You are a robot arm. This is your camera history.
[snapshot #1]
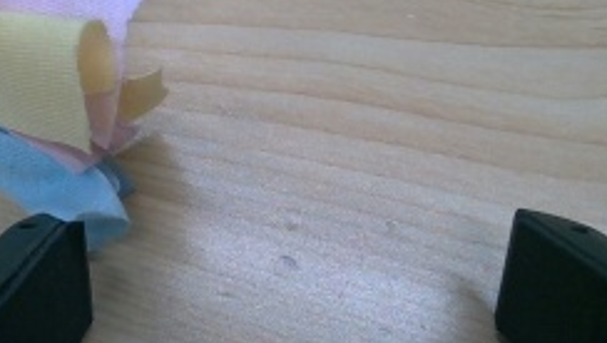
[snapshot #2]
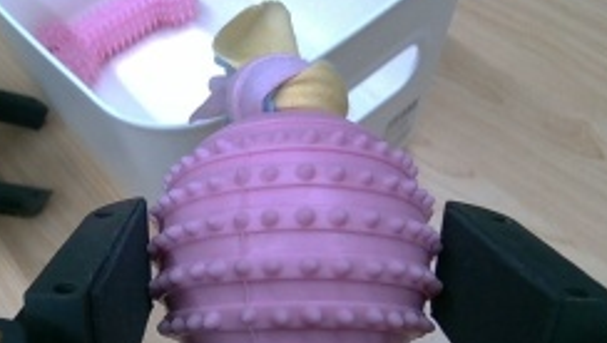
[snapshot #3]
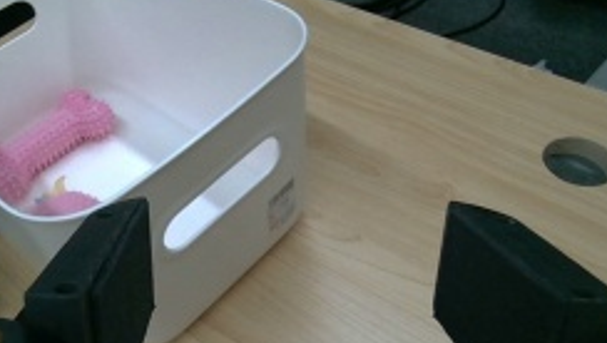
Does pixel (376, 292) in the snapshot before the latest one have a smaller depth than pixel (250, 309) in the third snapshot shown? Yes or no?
yes
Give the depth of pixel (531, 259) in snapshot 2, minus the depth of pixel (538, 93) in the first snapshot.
-53 mm
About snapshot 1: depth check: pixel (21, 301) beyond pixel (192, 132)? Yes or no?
no
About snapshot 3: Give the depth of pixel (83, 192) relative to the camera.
391 mm
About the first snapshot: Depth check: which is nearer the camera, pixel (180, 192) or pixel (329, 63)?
pixel (180, 192)
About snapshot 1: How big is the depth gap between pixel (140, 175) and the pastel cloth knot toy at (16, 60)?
39 mm
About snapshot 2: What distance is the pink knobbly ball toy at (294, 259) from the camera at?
80 mm
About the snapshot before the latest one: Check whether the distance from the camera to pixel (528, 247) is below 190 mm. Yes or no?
yes
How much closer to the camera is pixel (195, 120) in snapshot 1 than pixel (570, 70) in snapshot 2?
256 mm
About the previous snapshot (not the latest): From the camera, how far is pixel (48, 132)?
360 mm
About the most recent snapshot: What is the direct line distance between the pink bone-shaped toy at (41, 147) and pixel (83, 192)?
59 mm
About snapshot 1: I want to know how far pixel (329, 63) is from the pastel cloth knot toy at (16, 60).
78 mm
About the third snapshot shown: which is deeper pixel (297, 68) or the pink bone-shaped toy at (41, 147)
the pink bone-shaped toy at (41, 147)
